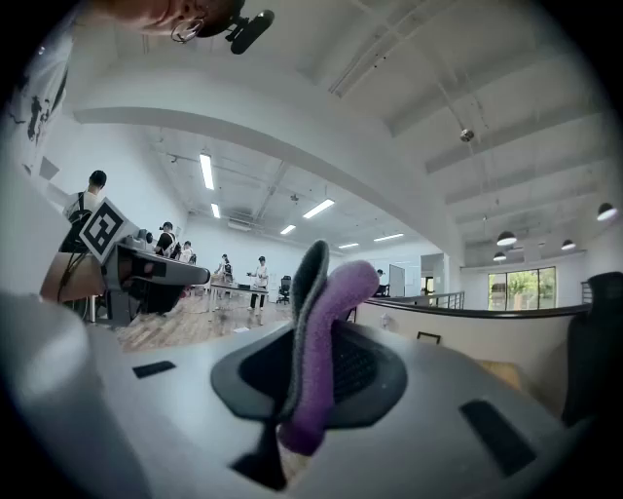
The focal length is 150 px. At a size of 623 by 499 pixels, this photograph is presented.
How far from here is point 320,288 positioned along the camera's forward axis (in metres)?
0.09

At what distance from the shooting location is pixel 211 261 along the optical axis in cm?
467.6

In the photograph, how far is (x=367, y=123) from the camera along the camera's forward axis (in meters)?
1.71

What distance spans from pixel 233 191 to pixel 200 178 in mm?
977

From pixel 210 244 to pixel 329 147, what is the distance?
5.28m

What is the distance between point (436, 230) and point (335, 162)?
2.78 meters

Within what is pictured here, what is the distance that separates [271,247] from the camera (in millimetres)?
5707

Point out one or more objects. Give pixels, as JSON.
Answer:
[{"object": "cloth", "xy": [327, 337]}]

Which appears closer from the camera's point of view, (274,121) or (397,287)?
(274,121)

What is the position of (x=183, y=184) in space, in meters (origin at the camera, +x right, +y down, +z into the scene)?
(-3.695, -1.787, 3.263)

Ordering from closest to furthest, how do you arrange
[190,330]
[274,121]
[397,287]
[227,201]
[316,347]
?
1. [316,347]
2. [274,121]
3. [190,330]
4. [397,287]
5. [227,201]

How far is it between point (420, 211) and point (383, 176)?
1.10 meters

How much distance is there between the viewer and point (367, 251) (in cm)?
591.5

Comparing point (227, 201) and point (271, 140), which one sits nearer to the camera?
point (271, 140)

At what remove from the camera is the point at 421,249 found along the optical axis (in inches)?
167.99

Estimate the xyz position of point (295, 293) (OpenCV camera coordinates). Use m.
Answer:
(-0.010, 0.032, 0.094)

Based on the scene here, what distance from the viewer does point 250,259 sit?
5279 mm

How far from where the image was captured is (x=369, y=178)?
58.01 inches
